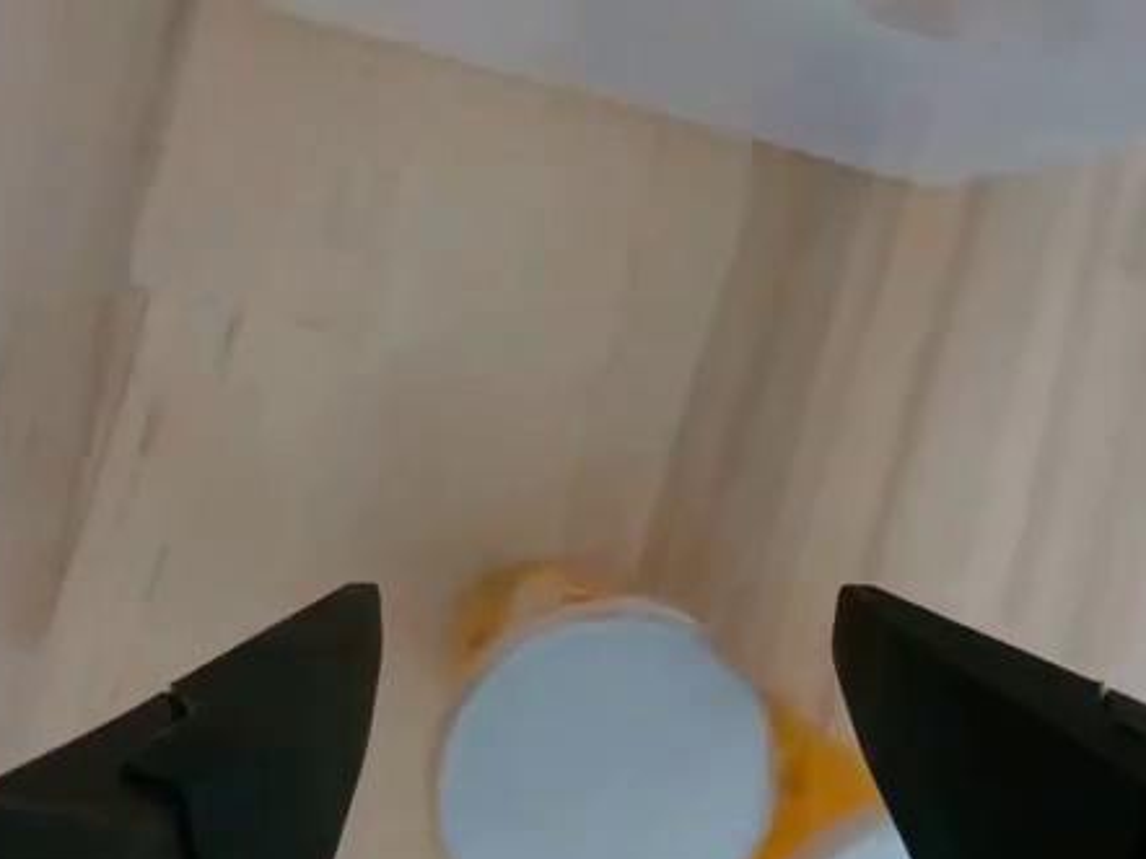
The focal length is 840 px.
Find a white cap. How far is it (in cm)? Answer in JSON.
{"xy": [605, 756], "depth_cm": 10.8}
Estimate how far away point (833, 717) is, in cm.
18.9
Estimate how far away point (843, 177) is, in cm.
17.9
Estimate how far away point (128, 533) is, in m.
0.16
